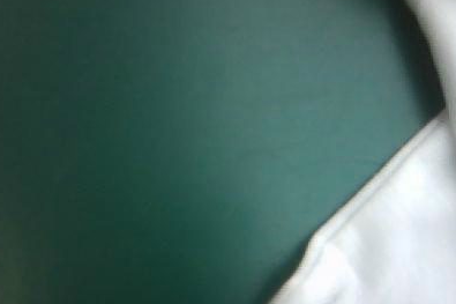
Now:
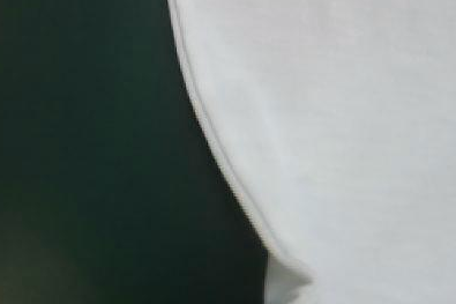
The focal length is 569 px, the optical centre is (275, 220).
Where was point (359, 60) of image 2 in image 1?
out of view
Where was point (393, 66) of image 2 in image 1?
out of view
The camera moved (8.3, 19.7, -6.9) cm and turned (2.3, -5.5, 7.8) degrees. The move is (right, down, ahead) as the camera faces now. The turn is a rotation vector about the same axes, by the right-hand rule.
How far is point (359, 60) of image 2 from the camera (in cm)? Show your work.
In image 1: out of view, so can't triangulate
Depth ≈ 19.8 cm
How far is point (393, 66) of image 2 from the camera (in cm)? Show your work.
In image 1: out of view, so can't triangulate
Depth ≈ 19.8 cm
